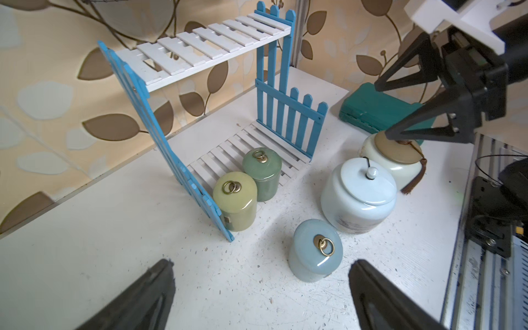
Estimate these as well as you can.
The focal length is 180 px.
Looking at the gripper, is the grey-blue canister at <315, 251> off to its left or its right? Right, no doubt.
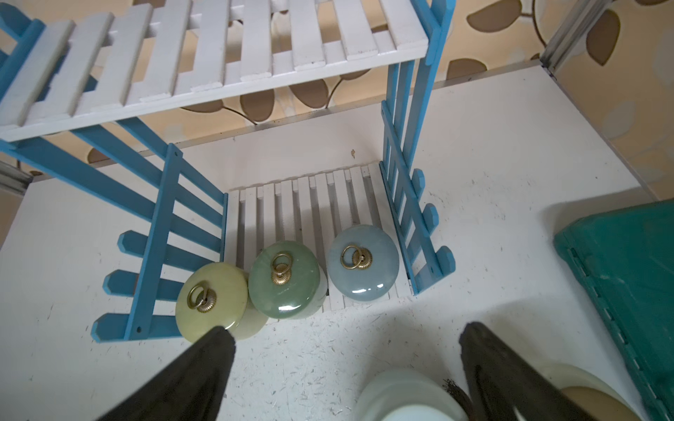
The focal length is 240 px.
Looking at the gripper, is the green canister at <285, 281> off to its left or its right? Left, no doubt.
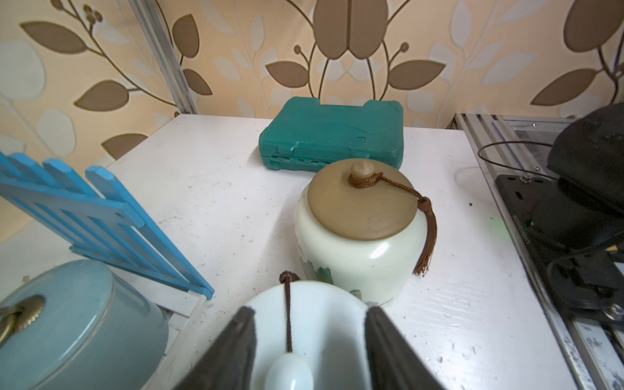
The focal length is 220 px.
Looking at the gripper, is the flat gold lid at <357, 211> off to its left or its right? Right, no doubt.
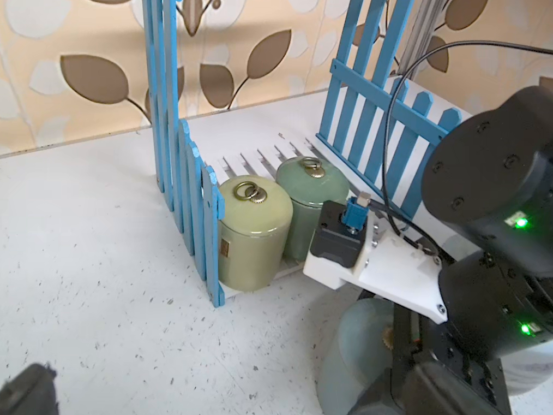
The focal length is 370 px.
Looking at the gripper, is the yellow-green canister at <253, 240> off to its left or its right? Right, no doubt.
